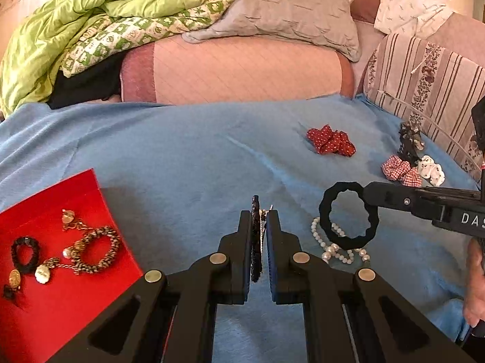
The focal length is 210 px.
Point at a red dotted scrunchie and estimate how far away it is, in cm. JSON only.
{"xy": [330, 141], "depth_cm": 38.1}
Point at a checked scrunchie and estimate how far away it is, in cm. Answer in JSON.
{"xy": [400, 171], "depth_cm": 33.4}
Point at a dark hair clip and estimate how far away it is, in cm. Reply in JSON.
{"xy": [410, 139], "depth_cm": 45.6}
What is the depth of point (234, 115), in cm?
47.6
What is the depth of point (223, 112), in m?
0.484
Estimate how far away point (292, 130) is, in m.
0.450
